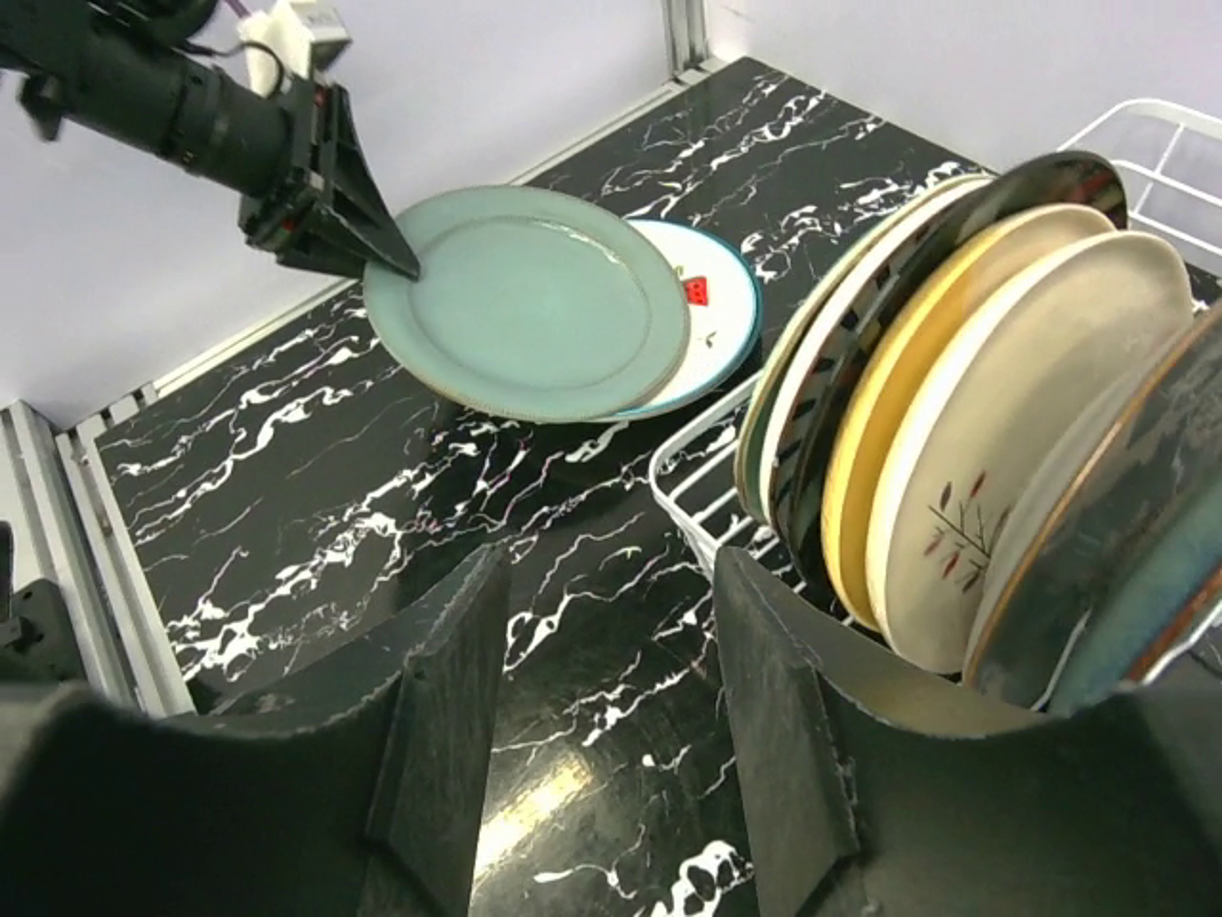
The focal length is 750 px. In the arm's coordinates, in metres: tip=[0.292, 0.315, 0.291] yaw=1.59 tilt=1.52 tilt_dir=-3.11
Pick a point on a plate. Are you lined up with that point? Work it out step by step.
Plate: at (545, 314)
Where the gripper would land if lowered vertically: (702, 839)
Error right in the picture ≈ -0.081 m
Error up in the picture ≈ 0.318 m
Picture right, in the arm's axes = (cos(yaw), sin(yaw)) = (cos(1.59), sin(1.59)) = (-0.019, 1.000)
Picture up, in the arm's axes = (-sin(yaw), cos(yaw)) = (-1.000, -0.019)
Move = error right × picture right + error up × picture up = -0.081 × (-0.019, 1.000) + 0.318 × (-1.000, -0.019) = (-0.316, -0.087) m
Target = tip + move = (0.292, 0.315) + (-0.316, -0.087) = (-0.024, 0.228) m
Length of the move = √((-0.316)² + (-0.087)²) = 0.328 m
Lined up (within 0.02 m)? 0.328 ≥ 0.02, so no
